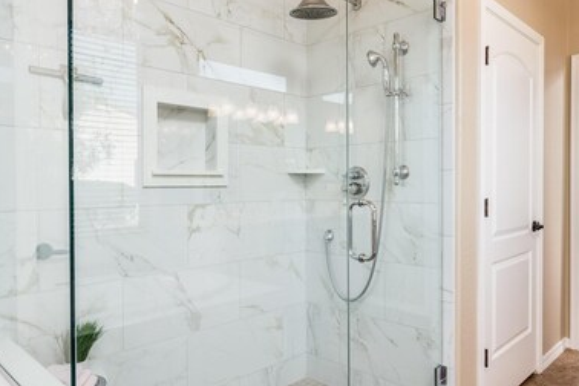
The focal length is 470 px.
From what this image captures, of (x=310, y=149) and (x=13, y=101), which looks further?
(x=310, y=149)

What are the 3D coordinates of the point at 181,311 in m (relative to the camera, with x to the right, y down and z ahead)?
(-0.49, 0.54, 2.12)

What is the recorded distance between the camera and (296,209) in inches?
92.1

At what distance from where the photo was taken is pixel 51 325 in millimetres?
1367

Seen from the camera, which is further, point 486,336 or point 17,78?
point 486,336

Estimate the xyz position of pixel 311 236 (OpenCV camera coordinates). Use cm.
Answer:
(11, 22, 228)

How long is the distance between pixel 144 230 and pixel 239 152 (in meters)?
0.59

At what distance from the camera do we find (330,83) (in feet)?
7.29

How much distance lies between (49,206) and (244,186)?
1086mm

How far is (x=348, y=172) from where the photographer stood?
2073 millimetres

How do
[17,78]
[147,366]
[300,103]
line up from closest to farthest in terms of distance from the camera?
[17,78], [147,366], [300,103]

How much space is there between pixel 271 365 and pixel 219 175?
0.99m

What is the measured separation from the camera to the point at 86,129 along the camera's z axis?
165cm

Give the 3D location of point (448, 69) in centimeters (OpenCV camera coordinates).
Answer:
(74, -57, 218)

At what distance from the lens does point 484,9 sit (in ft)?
7.69

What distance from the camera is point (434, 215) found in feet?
7.24

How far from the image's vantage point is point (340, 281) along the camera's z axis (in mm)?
2157

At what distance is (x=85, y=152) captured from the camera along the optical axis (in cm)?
154

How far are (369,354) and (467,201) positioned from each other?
0.87 m

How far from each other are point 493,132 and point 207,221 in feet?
5.07

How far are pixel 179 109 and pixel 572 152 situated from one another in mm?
2804

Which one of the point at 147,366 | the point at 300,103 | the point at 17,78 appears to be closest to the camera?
the point at 17,78
